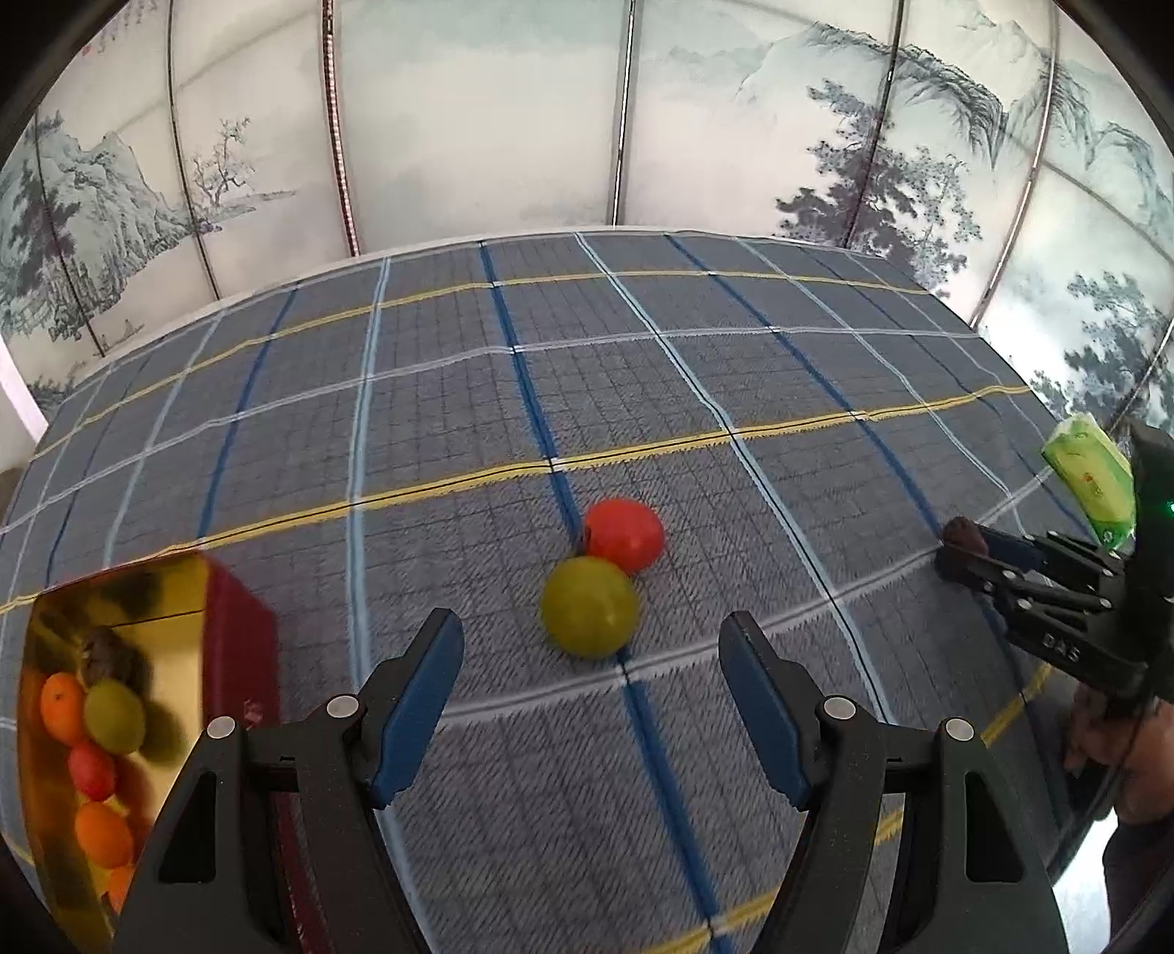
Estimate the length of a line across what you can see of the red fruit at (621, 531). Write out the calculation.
Actual span ≈ 3.5 cm
Edges: (585, 514), (663, 552)
Apparent span = sqrt((663 - 585)^2 + (552 - 514)^2) = 87 px
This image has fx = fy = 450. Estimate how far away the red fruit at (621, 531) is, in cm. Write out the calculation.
Distance = focal length * actual span / apparent span = 450 * 3.5 / 87 = 18.1 cm
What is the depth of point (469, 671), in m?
0.159
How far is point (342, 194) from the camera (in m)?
0.562
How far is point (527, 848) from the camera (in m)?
0.119
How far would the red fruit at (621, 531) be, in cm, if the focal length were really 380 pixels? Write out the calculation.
Distance = focal length * actual span / apparent span = 380 * 3.5 / 87 = 15.3 cm
